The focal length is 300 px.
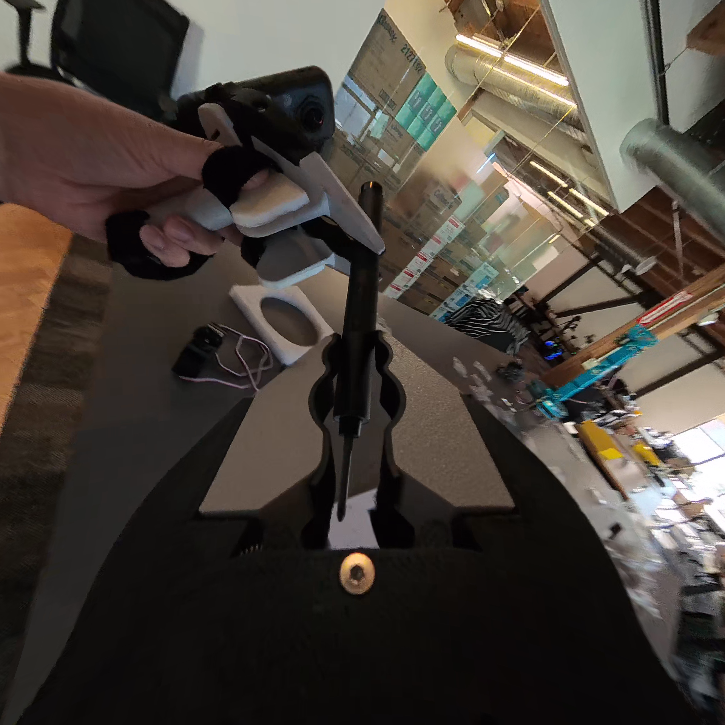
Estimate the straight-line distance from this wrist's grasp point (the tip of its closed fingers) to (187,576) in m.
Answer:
0.12

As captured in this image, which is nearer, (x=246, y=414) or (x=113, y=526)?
(x=246, y=414)

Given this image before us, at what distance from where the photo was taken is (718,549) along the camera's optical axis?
3.41 meters

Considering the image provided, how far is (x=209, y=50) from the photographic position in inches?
65.52

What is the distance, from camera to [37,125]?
138 millimetres

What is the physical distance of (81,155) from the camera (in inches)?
5.78

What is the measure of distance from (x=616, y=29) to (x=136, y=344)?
3.68m

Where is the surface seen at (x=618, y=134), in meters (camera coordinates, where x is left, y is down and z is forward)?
(-2.423, -2.152, 2.877)

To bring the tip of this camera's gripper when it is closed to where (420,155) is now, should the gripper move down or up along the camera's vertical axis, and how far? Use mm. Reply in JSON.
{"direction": "up", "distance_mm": 1726}

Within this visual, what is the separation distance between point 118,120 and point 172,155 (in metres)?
0.03

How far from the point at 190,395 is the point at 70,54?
2353 millimetres

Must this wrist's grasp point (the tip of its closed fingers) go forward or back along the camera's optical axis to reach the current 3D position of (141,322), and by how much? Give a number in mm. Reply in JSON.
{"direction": "forward", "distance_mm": 121}

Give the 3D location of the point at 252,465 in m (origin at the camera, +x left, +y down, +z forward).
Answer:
(0.026, 0.025, 0.073)

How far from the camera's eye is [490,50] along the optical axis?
378.1 cm

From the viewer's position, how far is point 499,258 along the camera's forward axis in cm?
385.0

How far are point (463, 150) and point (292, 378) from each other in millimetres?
3247

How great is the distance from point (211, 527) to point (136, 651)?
20mm

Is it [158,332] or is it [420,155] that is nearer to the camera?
[158,332]

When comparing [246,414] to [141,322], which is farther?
[141,322]

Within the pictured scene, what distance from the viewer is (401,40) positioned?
1946 mm

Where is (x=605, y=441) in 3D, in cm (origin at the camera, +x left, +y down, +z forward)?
(-198.6, 64.4, 248.7)

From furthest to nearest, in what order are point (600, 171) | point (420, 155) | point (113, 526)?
point (600, 171)
point (420, 155)
point (113, 526)

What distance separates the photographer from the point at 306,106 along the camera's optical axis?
0.23 m

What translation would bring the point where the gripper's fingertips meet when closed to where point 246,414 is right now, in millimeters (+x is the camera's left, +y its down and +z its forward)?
(32, 28, -65)

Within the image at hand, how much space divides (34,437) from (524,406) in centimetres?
96.8

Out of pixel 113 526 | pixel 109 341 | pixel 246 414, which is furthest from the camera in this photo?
pixel 109 341

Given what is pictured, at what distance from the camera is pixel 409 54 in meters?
2.01
